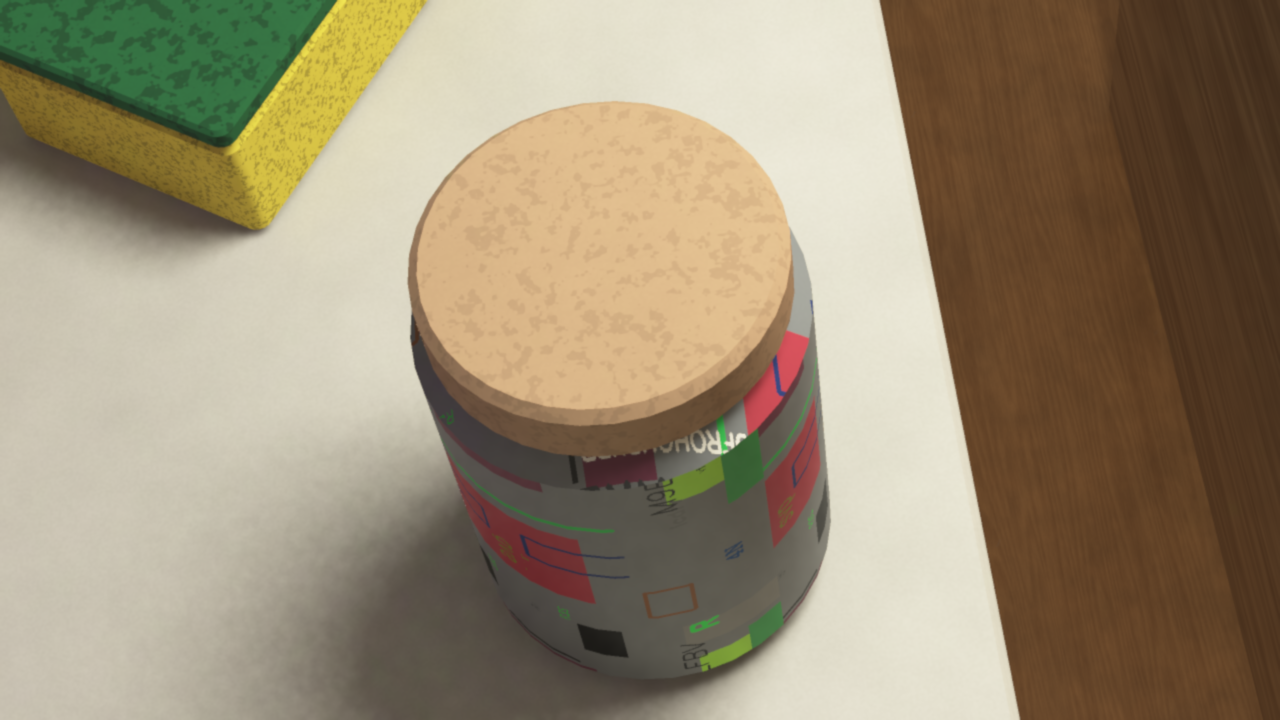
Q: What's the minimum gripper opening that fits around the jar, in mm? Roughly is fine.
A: 71
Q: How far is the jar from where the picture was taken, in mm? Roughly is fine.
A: 409
